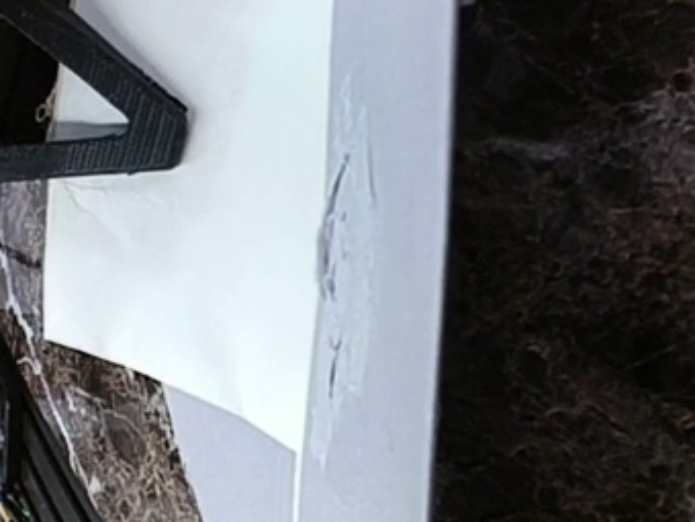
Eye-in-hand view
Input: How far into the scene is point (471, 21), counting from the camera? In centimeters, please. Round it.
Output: Roughly 13cm
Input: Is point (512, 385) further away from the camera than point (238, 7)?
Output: No
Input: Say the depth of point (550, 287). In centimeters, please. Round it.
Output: Roughly 12cm
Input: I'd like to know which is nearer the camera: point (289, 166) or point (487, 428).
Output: Point (487, 428)
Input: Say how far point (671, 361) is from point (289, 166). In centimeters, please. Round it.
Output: Roughly 10cm
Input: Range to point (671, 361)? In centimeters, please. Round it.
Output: Roughly 10cm
